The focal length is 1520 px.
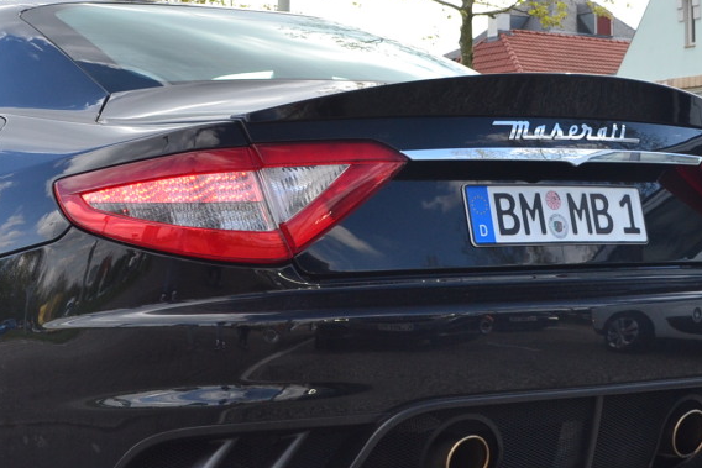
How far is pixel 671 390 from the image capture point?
3.06m

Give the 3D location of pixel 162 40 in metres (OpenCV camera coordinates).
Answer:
(-0.45, -0.46, 3.55)

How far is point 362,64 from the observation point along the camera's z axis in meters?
3.71

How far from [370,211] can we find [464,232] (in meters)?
0.21

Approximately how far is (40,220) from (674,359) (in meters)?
1.28

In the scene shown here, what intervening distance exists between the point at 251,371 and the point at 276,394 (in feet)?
0.20

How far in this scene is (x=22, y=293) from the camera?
281 centimetres

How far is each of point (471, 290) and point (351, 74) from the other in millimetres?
867

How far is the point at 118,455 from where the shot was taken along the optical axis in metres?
2.68

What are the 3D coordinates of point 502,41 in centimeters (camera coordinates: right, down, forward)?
(523, -669, 5295)

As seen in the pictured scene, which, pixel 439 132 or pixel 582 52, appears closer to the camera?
pixel 439 132

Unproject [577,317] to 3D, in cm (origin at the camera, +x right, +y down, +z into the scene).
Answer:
(43, 16, 291)

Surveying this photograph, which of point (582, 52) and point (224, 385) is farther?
point (582, 52)

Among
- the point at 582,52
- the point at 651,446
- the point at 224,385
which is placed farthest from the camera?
the point at 582,52

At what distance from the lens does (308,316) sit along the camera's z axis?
2.66m

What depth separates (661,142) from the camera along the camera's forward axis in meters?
3.24

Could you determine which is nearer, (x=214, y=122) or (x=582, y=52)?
(x=214, y=122)

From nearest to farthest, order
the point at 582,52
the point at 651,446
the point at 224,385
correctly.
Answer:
the point at 224,385 → the point at 651,446 → the point at 582,52

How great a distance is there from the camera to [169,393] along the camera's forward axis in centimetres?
264

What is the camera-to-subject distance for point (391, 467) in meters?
2.78

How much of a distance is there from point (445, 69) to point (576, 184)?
975 mm

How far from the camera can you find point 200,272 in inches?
105

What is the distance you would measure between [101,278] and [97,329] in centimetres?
9
